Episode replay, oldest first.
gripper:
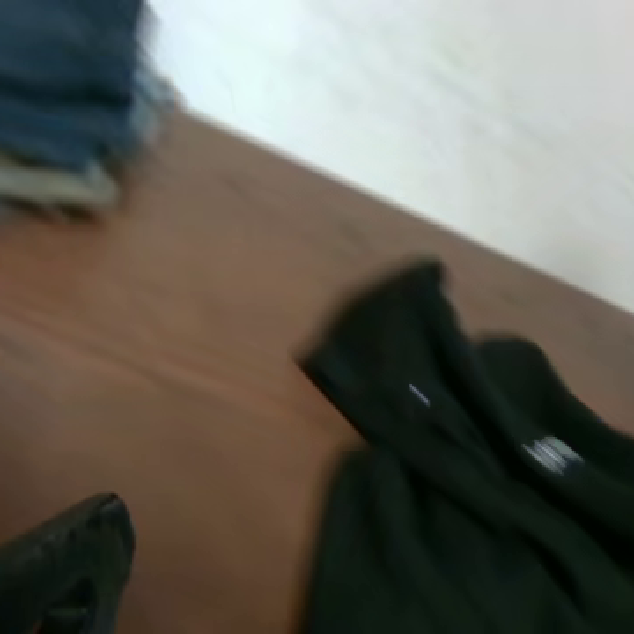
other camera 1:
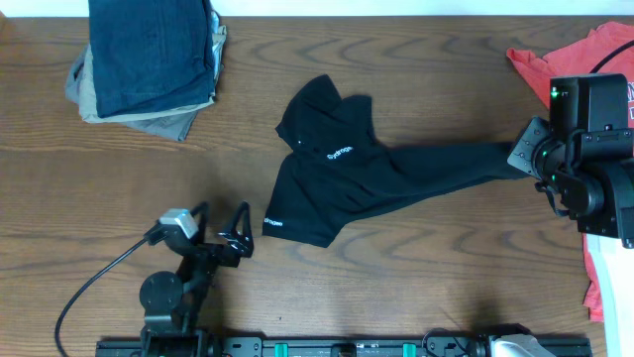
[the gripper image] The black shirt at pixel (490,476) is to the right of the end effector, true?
Yep.
